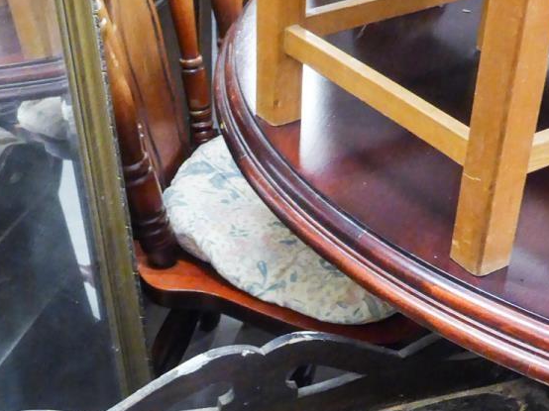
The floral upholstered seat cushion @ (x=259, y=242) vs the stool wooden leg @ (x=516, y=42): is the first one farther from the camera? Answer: Yep
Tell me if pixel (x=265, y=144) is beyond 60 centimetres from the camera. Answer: Yep
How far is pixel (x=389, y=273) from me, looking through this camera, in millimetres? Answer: Approximately 1071 millimetres.
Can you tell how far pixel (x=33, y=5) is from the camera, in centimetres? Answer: Approximately 133.2 centimetres.
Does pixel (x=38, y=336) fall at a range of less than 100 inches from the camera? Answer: Yep
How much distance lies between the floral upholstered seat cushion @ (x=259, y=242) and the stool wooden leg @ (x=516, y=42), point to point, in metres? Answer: My estimate is 0.605 metres.
